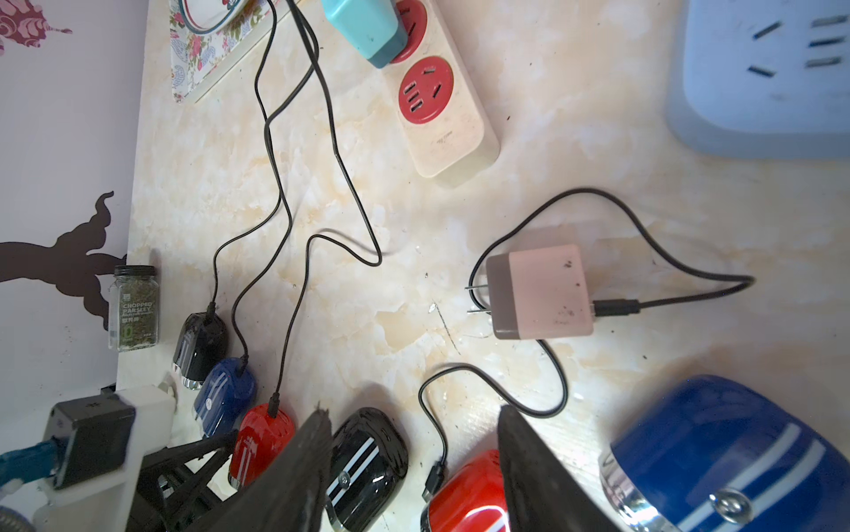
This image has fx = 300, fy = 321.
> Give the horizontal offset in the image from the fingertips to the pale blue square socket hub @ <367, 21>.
Left: 2.6 cm.
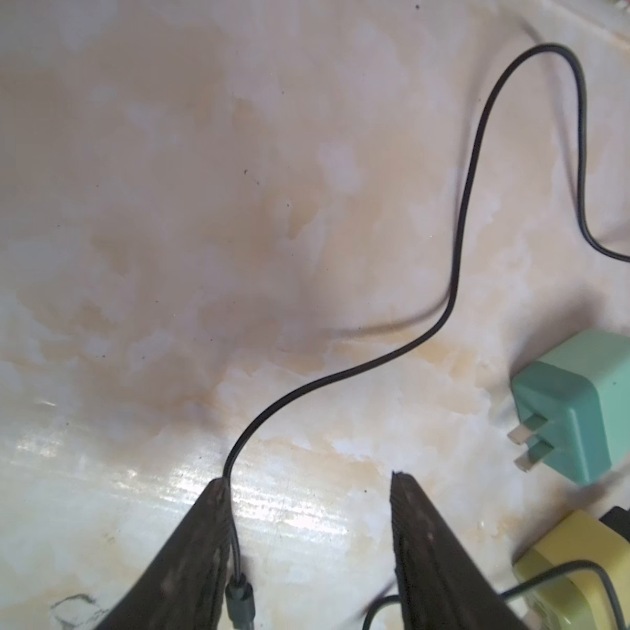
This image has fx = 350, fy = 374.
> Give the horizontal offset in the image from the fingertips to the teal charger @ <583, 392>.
Right: 10.2 cm.
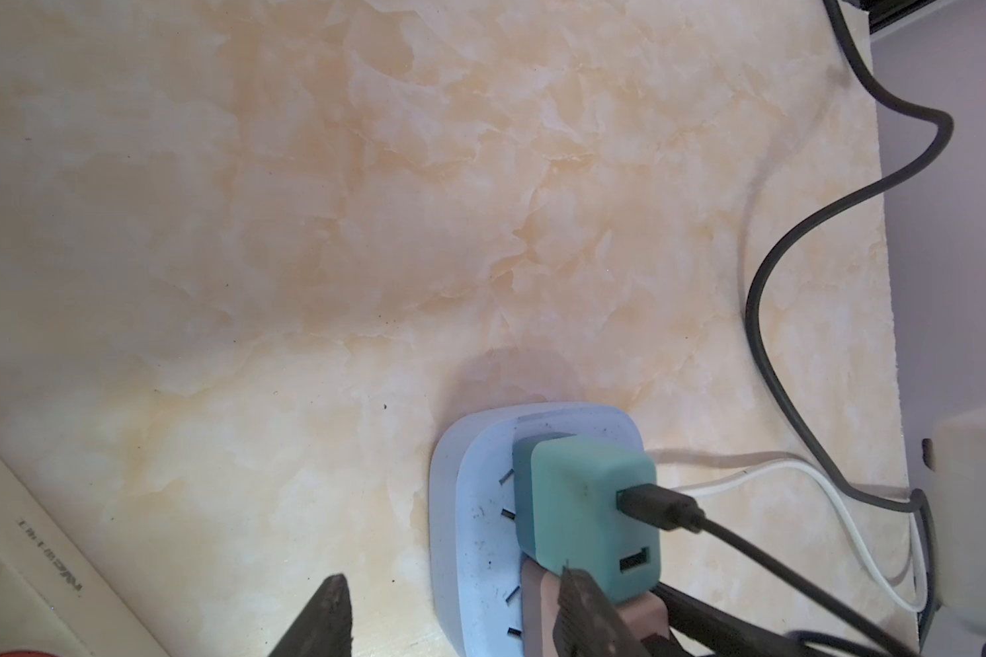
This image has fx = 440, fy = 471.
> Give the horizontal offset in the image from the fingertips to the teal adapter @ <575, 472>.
Right: 4.1 cm.
